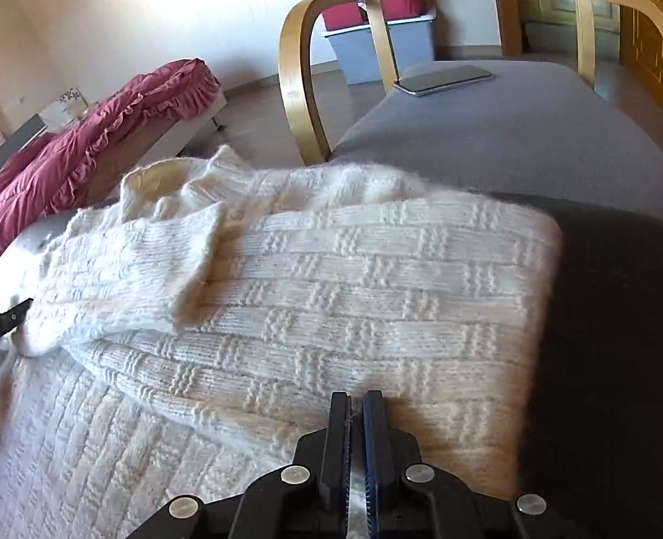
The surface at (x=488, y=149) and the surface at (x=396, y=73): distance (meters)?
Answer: ~0.437 meters
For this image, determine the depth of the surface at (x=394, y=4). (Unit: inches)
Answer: Estimated at 54.7 inches.
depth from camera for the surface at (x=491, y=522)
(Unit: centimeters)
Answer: 5.6 centimeters or so.
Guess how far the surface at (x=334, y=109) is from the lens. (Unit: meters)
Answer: Estimated at 1.681 meters.
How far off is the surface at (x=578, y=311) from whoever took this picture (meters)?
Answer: Approximately 0.139 meters.
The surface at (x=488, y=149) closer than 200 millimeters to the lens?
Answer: Nope
